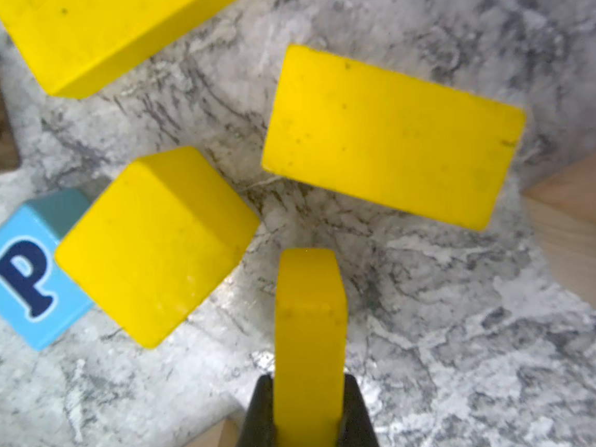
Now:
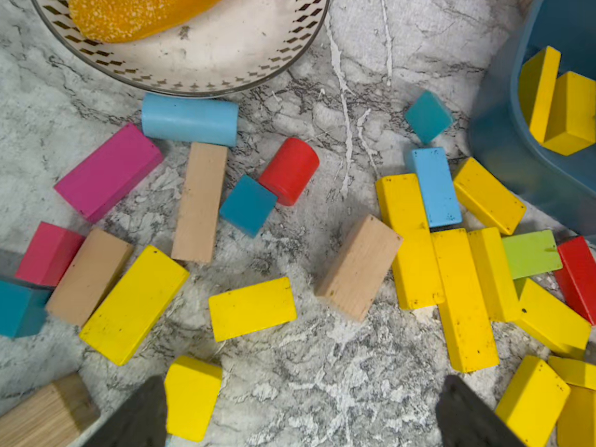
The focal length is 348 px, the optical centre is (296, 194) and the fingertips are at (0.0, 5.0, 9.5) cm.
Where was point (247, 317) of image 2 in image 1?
[362, 153]
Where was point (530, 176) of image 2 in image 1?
out of view
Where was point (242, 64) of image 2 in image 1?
out of view
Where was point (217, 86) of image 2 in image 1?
out of view
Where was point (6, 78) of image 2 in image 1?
out of view
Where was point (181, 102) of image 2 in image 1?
out of view
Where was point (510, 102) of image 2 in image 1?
out of view
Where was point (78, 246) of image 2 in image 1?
out of view
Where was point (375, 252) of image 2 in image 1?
out of view
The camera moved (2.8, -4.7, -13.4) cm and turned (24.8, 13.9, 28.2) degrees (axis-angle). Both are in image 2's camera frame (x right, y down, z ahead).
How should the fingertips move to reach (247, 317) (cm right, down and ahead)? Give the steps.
In image 1: (362, 153)
Lens distortion: small
Corrected for the turn = (362, 153) rotated by (-24.8, -13.9, -28.2) degrees = (290, 295)
Shift in x = 290 - 247 = 43 px
Pixels from centre = 290 - 296 = -6 px
Depth = (focal length * move right - pixels from centre * move ahead) / shift = (348 * 2.8 - (-6) * (-13.4)) / 43 = (974.4 - 80.4) / 43 = 894 / 43 = 20.8 cm
Right of the camera ≈ -3.0 cm
Down from the camera ≈ 6.9 cm
From the fingertips = (right, down, depth) - fingertips = (-3.0, 6.9, 20.8) - (0.0, 5.0, 9.5) = (-3.0, 1.9, 11.3) cm
Between the fingers? no
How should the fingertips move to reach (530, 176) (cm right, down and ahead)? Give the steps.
In image 1: out of view, so can't triangulate
Estimated depth ≈ 25.6 cm
Right of the camera = (x - centre x) * depth / focal length = (530 - 296) * 25.6 / 348 = 17.2 cm
Down from the camera = (y - centre y) * depth / focal length = (176 - 194) * 25.6 / 348 = -1.3 cm
From the fingertips = (right, down, depth) - fingertips = (17.2, -1.3, 25.6) - (0.0, 5.0, 9.5) = (17.2, -6.3, 16.1) cm
Between the fingers? no
